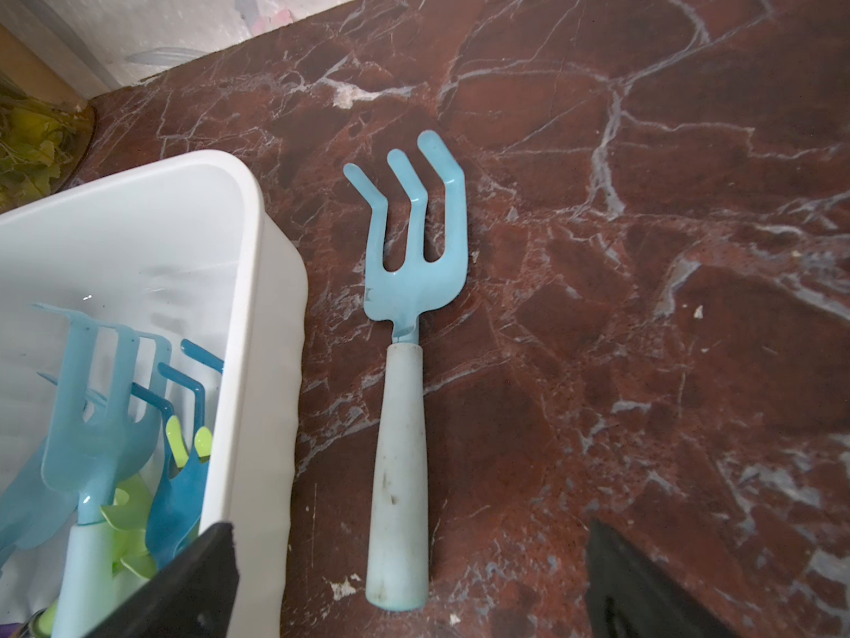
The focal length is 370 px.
1. Does the hand's line of travel pass the light blue hand rake at 402,293 at a distance of 3 cm or less? (Y/N)
Y
2. At what distance from the camera does the light blue hand rake at 402,293 appear?
around 20.0 cm
3. What is the fingertip distance to the white storage box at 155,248?
around 24.0 cm
